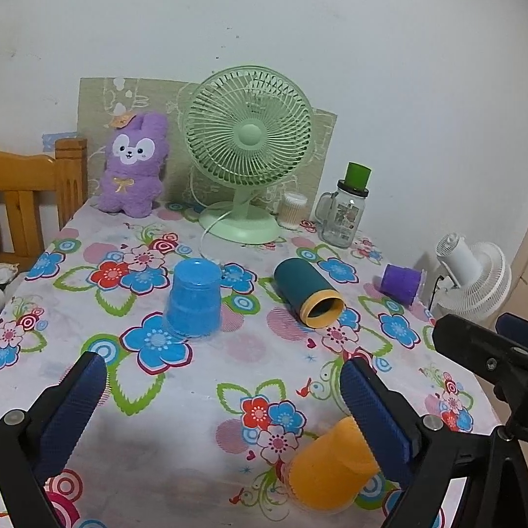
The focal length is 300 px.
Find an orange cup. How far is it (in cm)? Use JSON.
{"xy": [329, 469], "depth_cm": 17.1}
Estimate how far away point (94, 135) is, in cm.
60.0
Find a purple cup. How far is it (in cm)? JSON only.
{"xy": [400, 281], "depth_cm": 47.0}
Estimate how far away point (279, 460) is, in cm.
23.7
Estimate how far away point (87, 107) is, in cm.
56.2
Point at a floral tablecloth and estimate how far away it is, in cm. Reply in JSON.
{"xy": [168, 418], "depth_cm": 26.1}
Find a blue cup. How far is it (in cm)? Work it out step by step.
Location: (193, 298)
Edge pixels: (192, 258), (192, 337)
Apparent size = 337 - 258 = 79 px
True size ≈ 9.1 cm
Depth = focal length · true size / apparent size = 300 · 9.1 / 79 = 34.6 cm
